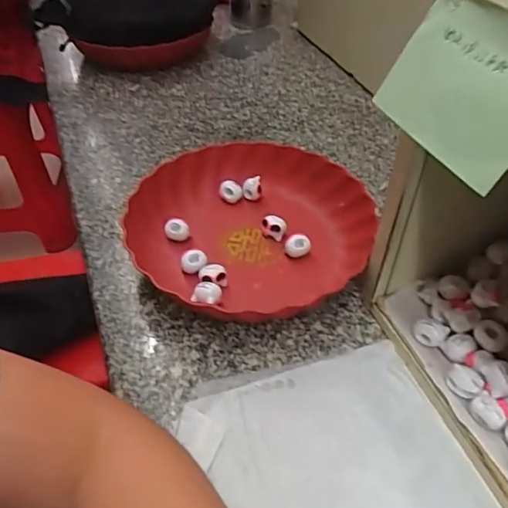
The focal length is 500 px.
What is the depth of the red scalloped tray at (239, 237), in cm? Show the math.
Edge pixels: (122, 230), (377, 230)
Real span ≈ 25.8 cm
Apparent span = 377 - 122 = 255 px
Depth = focal length * real span / apparent span = 500 * 25.8 / 255 = 50.6 cm
